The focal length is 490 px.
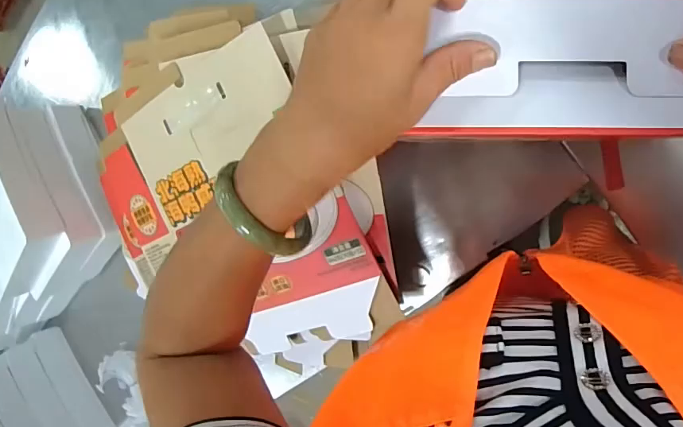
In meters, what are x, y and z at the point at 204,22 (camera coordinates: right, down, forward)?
(-0.183, -0.229, 0.567)

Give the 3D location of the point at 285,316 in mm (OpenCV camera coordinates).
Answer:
(-74, 130, 609)

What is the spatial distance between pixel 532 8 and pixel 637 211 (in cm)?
36.2

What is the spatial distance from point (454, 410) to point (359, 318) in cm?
34.7

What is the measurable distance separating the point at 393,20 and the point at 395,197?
15.14 inches

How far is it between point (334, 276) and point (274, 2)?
15.54 inches

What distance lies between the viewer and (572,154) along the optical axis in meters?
0.523

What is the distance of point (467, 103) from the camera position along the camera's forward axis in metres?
0.282

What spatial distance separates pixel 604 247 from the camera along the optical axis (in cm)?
46.4

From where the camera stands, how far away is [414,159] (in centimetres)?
59.6

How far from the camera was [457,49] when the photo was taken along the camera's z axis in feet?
0.860

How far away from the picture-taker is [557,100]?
26.1cm

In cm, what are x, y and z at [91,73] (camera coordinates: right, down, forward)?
(-110.9, -53.4, 185.1)

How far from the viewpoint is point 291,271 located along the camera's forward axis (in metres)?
0.586

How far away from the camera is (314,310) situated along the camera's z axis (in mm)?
586

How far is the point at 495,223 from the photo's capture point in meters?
0.567

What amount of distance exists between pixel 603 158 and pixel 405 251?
0.886 ft
